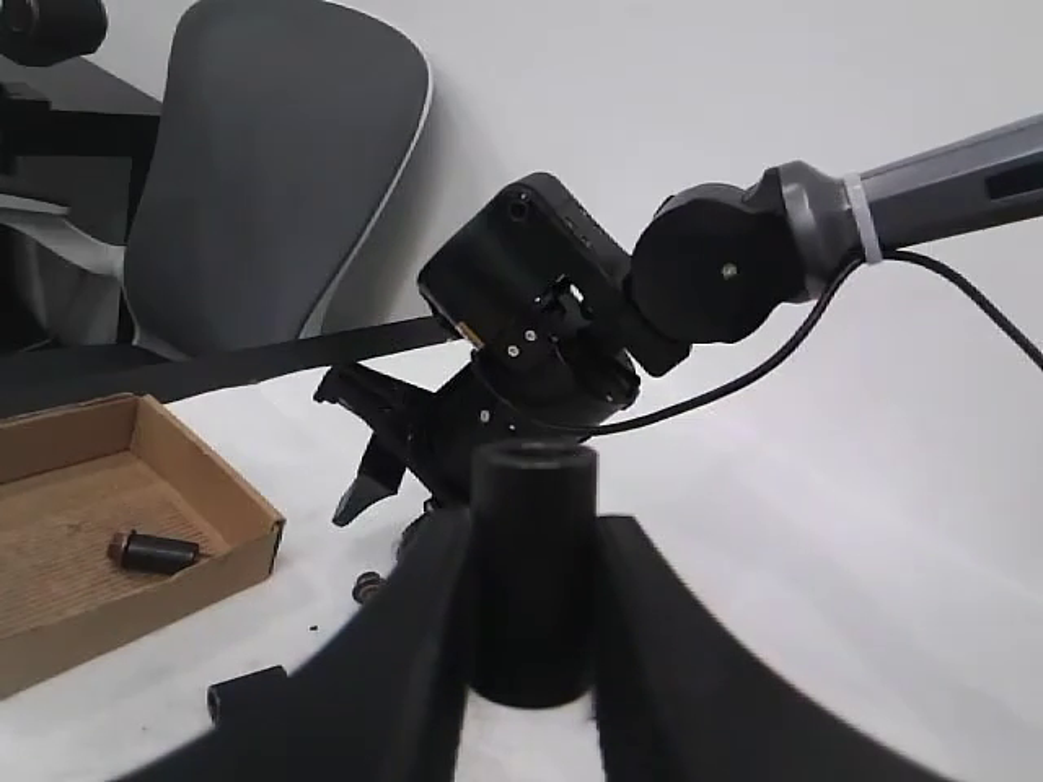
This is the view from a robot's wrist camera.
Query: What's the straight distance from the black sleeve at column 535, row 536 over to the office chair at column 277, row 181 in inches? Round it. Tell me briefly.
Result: roughly 41 inches
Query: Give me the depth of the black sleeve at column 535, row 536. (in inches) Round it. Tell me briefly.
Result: It's roughly 4 inches from the lens.
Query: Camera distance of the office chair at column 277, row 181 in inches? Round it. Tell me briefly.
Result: That's 41 inches.
